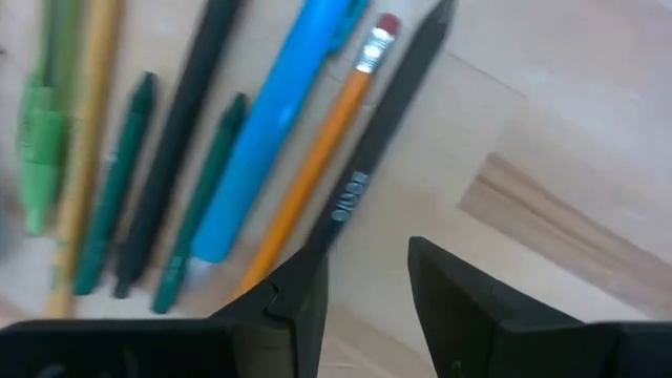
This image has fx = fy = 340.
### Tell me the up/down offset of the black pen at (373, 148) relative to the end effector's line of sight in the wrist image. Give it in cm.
Up: 2.9 centimeters

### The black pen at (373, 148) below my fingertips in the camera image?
No

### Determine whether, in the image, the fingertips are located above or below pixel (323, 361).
Above

